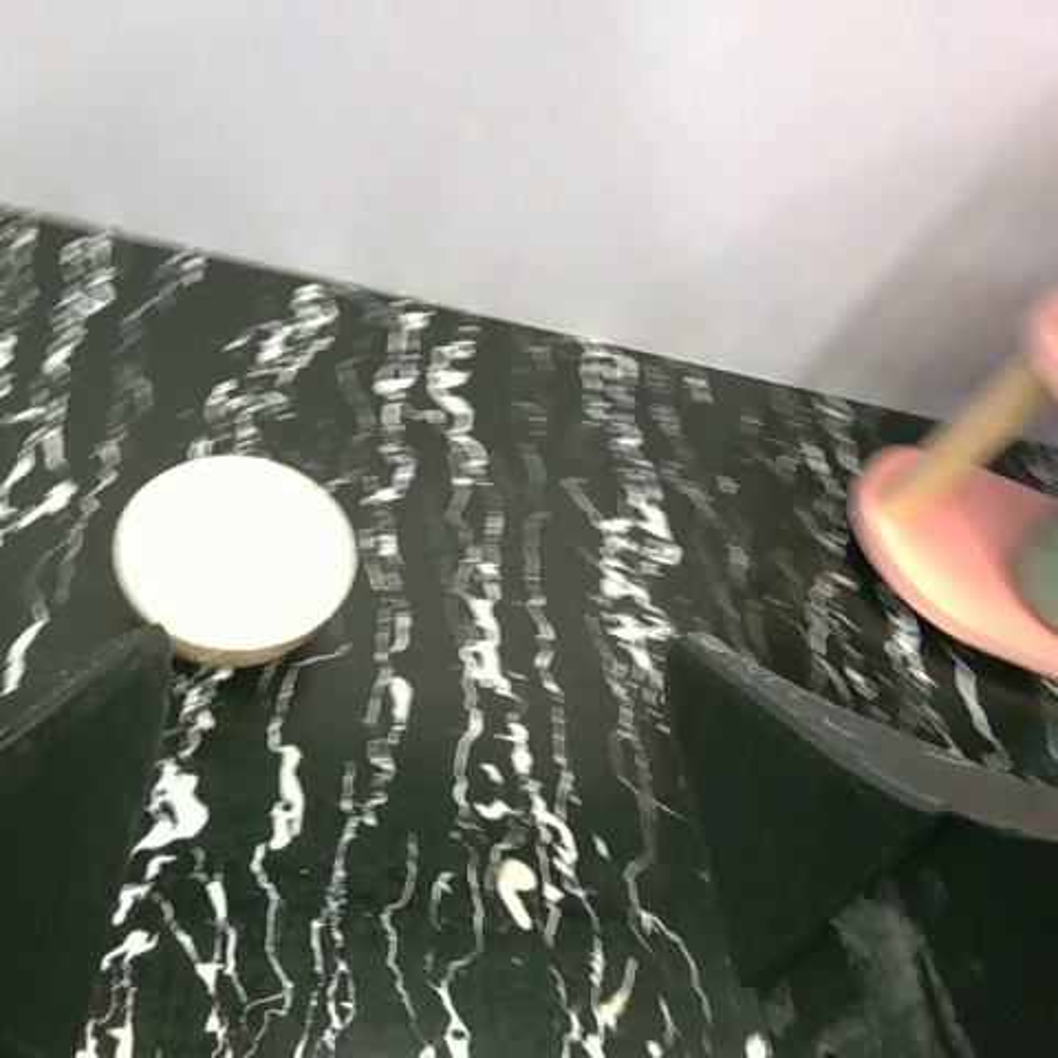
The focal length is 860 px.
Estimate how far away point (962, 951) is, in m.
0.067
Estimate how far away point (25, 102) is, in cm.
55.0
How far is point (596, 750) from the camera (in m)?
0.490
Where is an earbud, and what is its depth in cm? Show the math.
Location: (519, 893)
Edge pixels: (516, 860), (516, 924)
Size in the image = 924 - 860 = 64 px
Actual size ≈ 3.0 cm
Depth = focal length · actual size / size in the image = 860 · 3.0 / 64 = 40.3 cm
